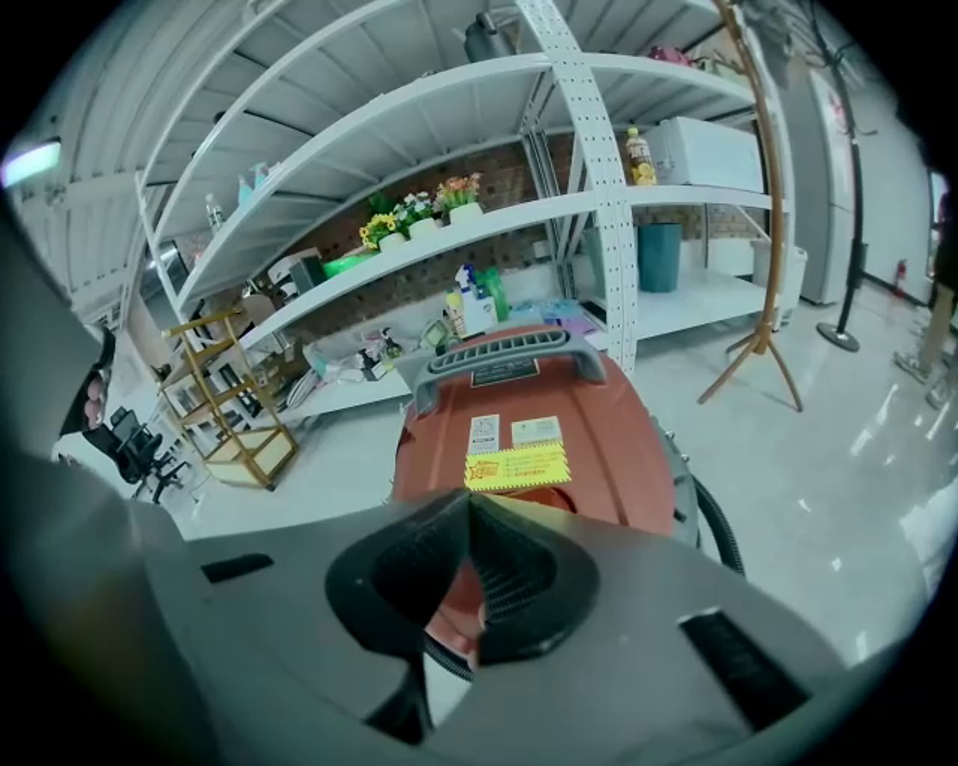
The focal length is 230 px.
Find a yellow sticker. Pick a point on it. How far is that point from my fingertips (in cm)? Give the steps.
Where the fingertips would meet: pixel (459, 489), depth ≈ 10.7 cm
Yellow sticker: pixel (530, 467), depth ≈ 12.9 cm
Ahead = object depth − fingertip depth = 12.9 − 10.7 = 2.2 cm
Right of the fingertips ≈ 4.1 cm
Down from the fingertips ≈ -0.2 cm
Distance = √(ahead² + right² + down²) = √(2.2² + 4.1² + (-0.2)²) = 4.7 cm
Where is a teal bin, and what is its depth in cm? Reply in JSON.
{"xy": [656, 240], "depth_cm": 66.4}
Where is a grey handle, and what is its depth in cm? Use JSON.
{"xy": [536, 344], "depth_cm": 15.0}
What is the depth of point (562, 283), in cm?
110.2
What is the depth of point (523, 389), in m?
0.177
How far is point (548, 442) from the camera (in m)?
0.138
